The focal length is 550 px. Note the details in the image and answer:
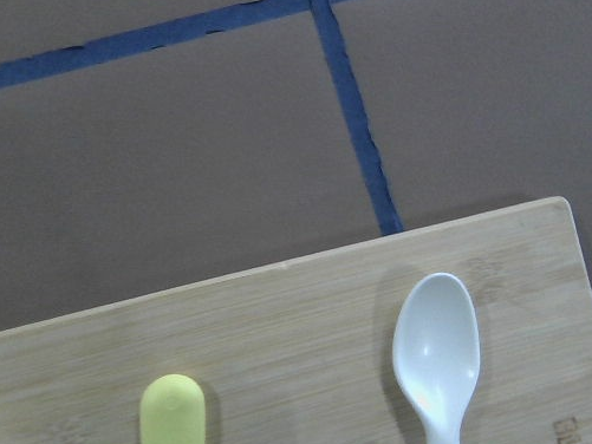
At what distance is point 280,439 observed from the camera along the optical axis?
19.9cm

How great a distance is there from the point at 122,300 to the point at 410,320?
0.110 metres

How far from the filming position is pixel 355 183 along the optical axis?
22.8 cm

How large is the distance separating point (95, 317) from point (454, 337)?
0.131m

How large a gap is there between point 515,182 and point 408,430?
0.371 ft

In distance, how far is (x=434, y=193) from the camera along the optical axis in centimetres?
23.1

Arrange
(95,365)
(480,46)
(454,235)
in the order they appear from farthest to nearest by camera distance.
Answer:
(480,46) > (454,235) > (95,365)

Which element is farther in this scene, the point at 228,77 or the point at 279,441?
the point at 228,77

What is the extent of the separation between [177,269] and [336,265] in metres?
0.062

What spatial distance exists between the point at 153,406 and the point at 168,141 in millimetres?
102

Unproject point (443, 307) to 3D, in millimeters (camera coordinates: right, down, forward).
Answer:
(54, 32, 201)

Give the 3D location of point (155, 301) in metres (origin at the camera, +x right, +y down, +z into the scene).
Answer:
(-0.051, 0.029, 0.199)

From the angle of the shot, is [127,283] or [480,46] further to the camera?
[480,46]

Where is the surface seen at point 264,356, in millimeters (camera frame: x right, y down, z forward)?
(-12, 49, 201)

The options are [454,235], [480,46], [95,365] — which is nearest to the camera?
[95,365]

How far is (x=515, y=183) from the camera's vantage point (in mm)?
236

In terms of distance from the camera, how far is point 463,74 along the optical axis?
23.8 centimetres

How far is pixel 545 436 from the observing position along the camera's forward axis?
21.0 cm

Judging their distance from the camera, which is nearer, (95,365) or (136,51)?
(95,365)

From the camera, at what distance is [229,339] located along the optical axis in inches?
7.90

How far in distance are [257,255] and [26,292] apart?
89 millimetres

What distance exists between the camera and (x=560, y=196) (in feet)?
0.731

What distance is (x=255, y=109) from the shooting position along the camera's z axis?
8.91 inches
